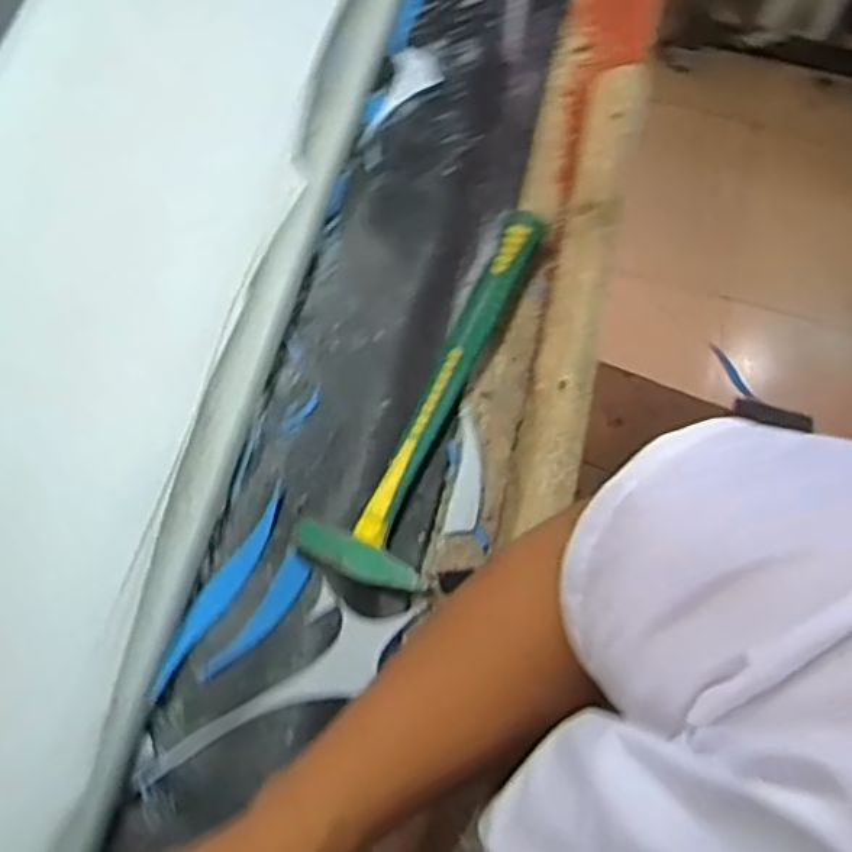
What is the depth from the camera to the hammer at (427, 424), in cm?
58.1
